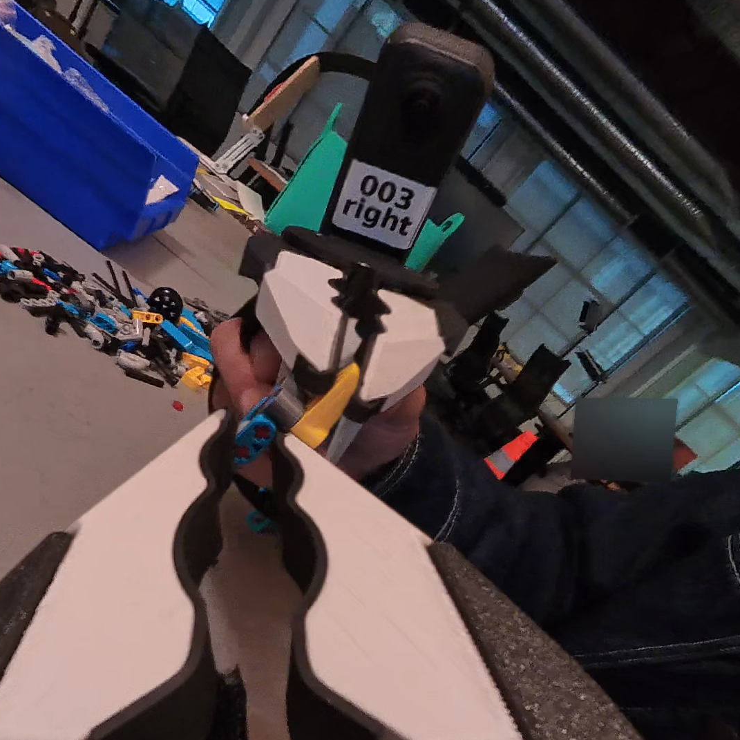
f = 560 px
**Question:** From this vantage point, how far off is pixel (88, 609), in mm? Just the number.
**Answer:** 68

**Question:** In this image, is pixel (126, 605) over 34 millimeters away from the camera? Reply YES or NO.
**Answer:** YES

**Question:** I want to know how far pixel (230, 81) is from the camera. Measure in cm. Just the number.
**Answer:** 350.3

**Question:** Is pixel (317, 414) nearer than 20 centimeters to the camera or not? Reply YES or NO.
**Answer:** YES

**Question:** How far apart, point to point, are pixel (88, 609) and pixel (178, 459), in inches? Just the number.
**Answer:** 1.7

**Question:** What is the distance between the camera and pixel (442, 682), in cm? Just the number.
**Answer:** 6.7

